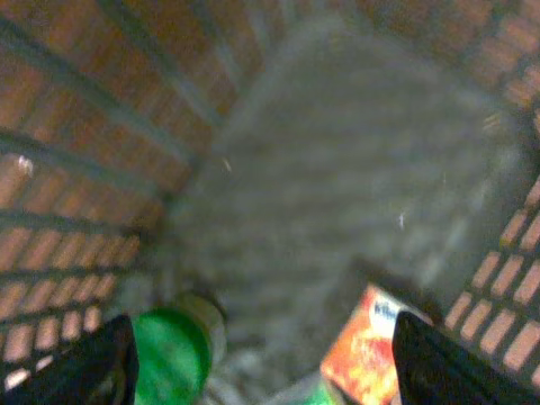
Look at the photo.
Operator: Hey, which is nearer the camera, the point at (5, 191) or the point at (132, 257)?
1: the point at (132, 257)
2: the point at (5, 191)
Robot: 2
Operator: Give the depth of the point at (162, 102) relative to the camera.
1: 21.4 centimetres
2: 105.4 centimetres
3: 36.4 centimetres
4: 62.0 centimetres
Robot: 1
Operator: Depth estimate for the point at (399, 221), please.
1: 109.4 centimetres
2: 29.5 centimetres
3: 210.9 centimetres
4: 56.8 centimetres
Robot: 2
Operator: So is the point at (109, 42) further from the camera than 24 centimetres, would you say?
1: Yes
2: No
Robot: 2
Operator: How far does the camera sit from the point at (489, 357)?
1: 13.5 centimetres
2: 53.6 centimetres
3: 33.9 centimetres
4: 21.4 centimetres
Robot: 4
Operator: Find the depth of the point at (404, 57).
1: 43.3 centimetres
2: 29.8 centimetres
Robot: 2
